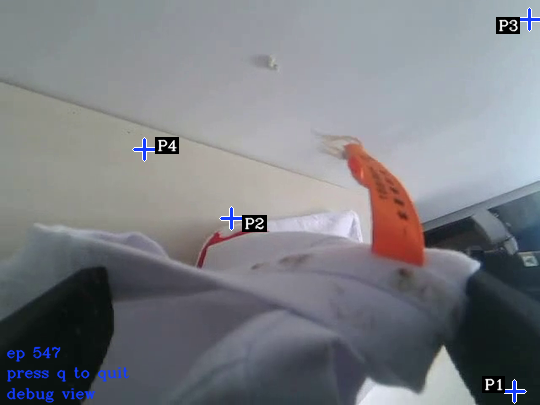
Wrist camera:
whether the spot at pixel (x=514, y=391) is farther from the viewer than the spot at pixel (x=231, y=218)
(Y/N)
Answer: N
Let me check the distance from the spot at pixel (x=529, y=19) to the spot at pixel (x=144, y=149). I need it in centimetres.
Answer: 36.6
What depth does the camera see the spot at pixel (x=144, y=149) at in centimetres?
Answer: 38.0
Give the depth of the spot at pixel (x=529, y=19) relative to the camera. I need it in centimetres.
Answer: 37.6
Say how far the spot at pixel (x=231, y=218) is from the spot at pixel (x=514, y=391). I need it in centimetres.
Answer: 37.2
